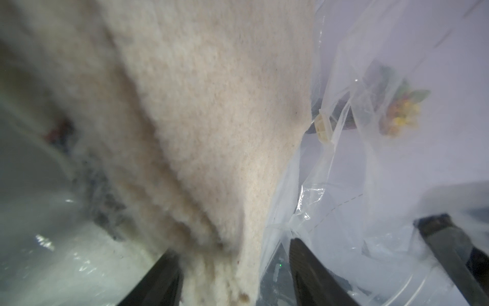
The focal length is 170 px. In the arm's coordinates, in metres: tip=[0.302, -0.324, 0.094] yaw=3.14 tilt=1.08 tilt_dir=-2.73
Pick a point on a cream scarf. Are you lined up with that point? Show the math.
Cream scarf: at (212, 105)
Where the gripper would land, going straight down: (218, 238)
Offset right in the picture ~ -0.010 m
Offset up in the picture ~ 0.072 m
Picture right, in the arm's axes = (cos(yaw), sin(yaw)) = (cos(3.14), sin(3.14)) = (-1.000, 0.002)
Picture up, in the arm's axes = (-sin(yaw), cos(yaw)) = (-0.002, -1.000)
Move = offset right * picture right + offset up * picture up = -0.010 * (-1.000, 0.002) + 0.072 * (-0.002, -1.000) = (0.010, -0.072) m
Target = tip + move = (0.302, -0.324) + (0.010, -0.072) = (0.312, -0.396) m
Distance to move = sqrt(0.010**2 + (-0.072)**2) = 0.073 m
Lined up (within 0.02 m)? 0.073 >= 0.02, so no
